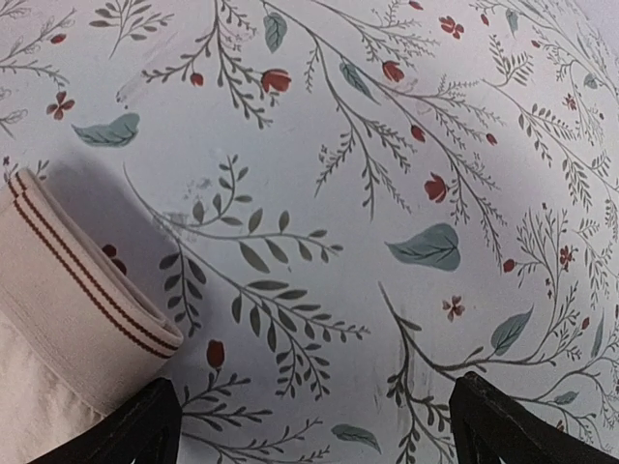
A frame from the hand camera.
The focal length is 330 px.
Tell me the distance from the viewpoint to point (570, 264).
Roughly 5.7 in
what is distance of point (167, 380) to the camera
Roughly 3.6 in
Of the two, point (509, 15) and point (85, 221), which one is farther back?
Point (509, 15)
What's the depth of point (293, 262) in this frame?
Roughly 4.4 in
